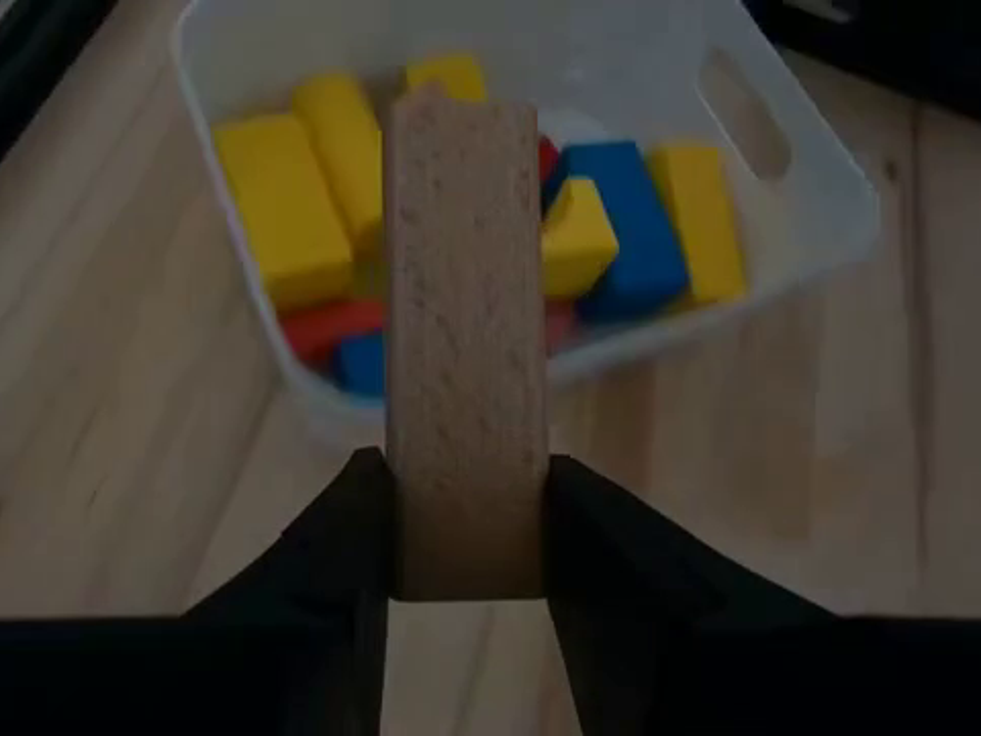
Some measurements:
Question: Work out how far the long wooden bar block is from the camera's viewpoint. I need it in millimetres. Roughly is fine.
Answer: 90

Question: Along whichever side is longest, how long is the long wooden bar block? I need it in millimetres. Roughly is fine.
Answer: 70

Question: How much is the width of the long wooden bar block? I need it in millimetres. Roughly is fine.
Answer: 21

